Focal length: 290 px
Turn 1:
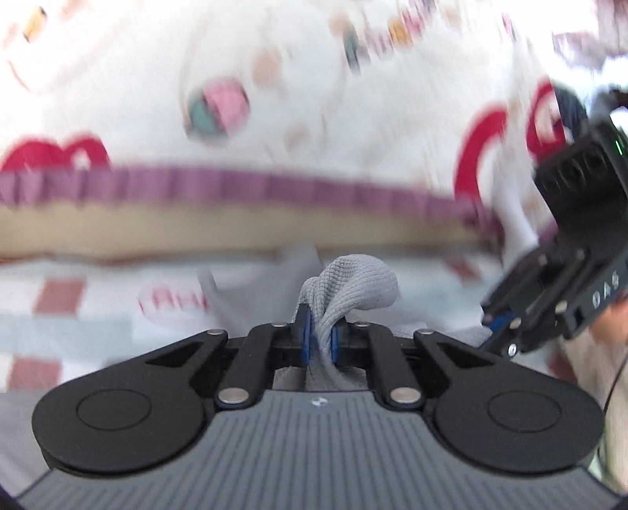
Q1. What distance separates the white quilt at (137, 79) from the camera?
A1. About 0.238 m.

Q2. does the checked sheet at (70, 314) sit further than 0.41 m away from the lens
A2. No.

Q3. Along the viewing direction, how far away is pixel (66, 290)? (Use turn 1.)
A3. 0.246 m from the camera.

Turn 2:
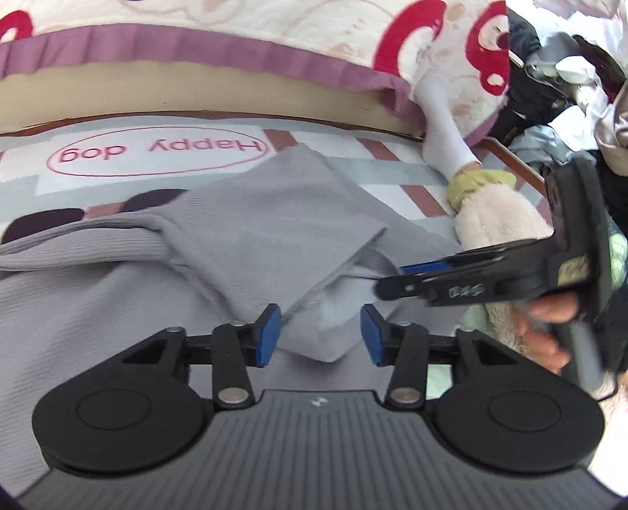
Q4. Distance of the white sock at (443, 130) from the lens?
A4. Approximately 0.526 m.

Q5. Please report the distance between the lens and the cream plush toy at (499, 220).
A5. 0.355 m, roughly.

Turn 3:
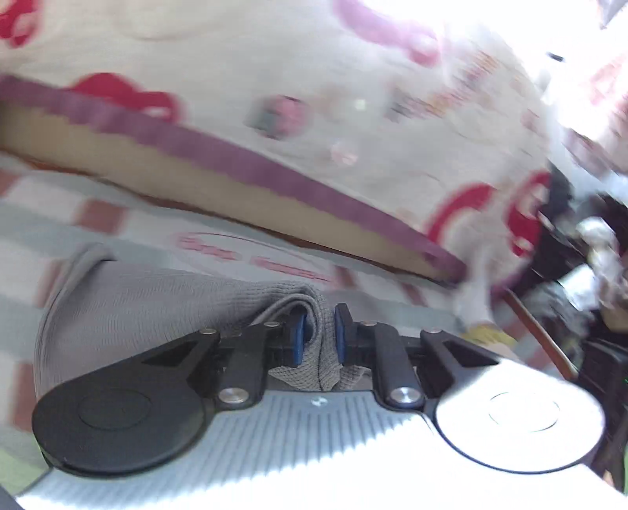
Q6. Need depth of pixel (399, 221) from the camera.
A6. Roughly 0.551 m from the viewpoint.

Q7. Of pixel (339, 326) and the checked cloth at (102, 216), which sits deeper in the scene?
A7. the checked cloth at (102, 216)

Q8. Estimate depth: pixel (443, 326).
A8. Somewhere near 0.593 m.

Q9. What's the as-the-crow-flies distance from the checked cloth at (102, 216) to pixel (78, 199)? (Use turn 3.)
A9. Just about 0.053 m.

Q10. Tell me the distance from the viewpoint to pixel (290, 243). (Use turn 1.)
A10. Depth: 0.410 m.

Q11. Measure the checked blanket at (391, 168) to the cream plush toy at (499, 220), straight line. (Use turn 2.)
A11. ~0.204 m

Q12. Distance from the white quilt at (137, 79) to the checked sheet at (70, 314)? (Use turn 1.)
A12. ~0.262 m

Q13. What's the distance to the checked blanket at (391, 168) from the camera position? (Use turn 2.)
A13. Somewhere near 0.482 m.

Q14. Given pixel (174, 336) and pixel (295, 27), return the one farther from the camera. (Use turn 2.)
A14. Looks like pixel (295, 27).

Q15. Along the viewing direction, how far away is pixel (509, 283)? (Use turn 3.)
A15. Somewhere near 0.737 m.

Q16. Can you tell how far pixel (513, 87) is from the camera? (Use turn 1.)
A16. Somewhere near 0.394 m.

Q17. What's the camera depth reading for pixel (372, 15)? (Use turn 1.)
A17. It's roughly 0.285 m from the lens.

